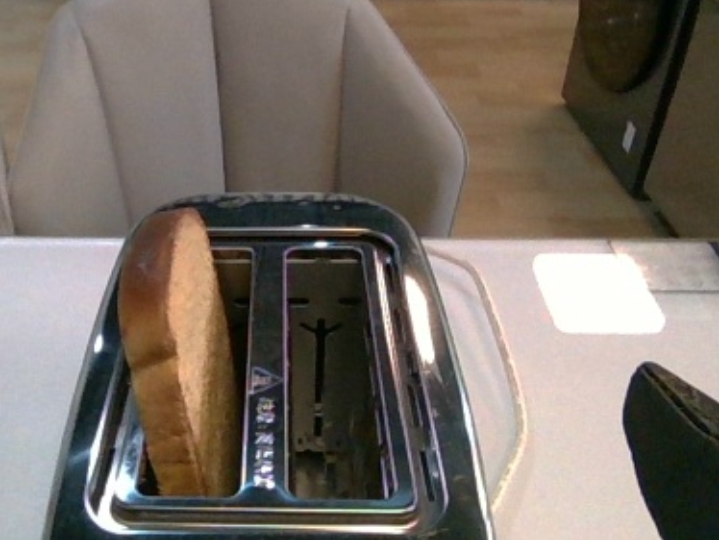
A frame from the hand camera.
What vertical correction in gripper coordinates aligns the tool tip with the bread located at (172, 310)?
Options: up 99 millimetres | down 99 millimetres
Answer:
down 99 millimetres
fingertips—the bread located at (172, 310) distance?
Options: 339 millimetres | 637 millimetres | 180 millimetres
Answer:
180 millimetres
